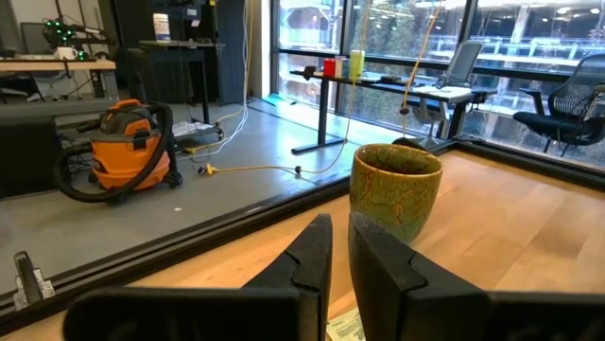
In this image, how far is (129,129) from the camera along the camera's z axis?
2.136m

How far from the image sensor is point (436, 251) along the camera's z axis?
0.383m

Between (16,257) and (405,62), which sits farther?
(405,62)

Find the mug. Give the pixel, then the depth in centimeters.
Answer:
[395, 188], 31.7 centimeters

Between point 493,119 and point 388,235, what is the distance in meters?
3.727

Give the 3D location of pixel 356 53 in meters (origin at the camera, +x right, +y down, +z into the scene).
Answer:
(0.420, -0.977, 2.484)

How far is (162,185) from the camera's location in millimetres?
2462

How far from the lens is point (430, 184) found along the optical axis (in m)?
0.320

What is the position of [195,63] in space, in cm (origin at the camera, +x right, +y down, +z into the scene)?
(-126.8, -126.2, 350.6)

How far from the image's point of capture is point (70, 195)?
6.568 feet

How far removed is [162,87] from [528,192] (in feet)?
12.062

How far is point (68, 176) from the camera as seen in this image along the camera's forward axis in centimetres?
219.7

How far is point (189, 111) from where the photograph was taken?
12.028ft

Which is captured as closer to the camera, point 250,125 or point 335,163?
point 335,163

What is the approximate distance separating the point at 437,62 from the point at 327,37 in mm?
1735

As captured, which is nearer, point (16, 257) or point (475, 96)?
point (16, 257)

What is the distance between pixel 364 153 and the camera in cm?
38.1

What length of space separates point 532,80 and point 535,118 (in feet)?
1.528
